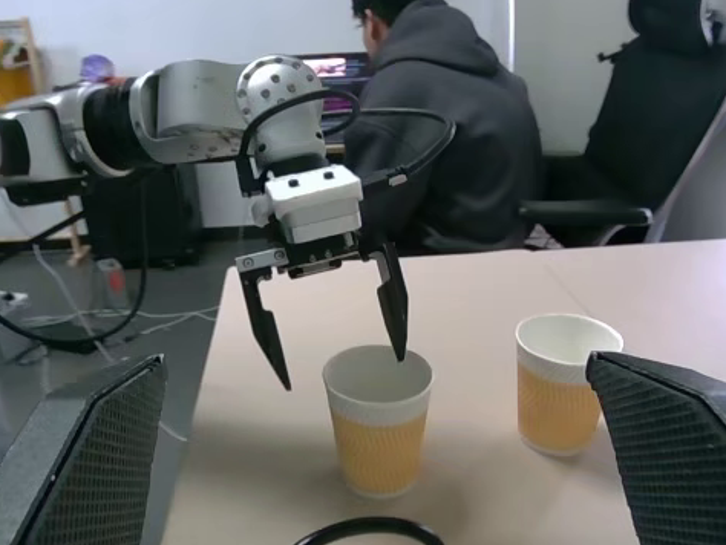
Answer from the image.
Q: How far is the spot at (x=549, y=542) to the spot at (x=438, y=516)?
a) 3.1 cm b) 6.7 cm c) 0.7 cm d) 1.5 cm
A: b
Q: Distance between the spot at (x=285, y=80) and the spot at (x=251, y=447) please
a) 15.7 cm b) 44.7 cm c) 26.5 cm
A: c
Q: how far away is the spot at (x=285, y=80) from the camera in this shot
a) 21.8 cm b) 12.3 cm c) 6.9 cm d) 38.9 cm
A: d
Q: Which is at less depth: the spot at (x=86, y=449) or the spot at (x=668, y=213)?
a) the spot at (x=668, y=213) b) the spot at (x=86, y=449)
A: b
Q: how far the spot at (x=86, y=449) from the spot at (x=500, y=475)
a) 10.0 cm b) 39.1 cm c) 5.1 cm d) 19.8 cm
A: b
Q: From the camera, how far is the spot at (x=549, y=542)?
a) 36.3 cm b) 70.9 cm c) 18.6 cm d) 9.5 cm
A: a
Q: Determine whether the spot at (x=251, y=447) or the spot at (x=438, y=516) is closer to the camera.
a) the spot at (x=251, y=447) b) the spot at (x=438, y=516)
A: b
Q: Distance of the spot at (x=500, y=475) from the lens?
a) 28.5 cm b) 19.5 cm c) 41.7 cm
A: c
